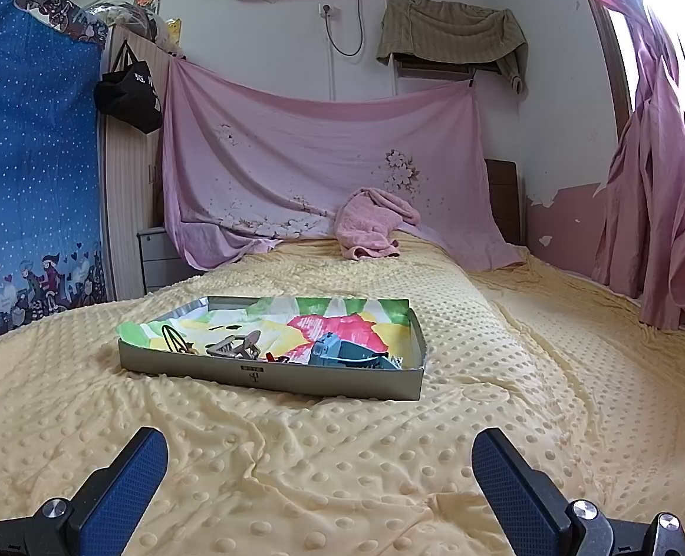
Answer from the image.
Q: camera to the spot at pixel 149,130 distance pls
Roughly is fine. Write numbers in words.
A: One hundred forty-five centimetres
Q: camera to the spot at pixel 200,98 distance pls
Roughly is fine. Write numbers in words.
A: One hundred seventy-three centimetres
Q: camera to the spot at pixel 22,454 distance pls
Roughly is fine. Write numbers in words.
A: Nineteen centimetres
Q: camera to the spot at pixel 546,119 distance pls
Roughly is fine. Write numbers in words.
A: One hundred forty-four centimetres
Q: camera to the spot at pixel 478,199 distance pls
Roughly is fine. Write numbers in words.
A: One hundred seventy-six centimetres
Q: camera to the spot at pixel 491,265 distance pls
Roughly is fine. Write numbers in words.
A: One hundred forty-seven centimetres
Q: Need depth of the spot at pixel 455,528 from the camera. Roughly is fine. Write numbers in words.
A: Seventeen centimetres
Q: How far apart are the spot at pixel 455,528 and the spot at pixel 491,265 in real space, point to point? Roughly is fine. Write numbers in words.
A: One hundred forty-three centimetres
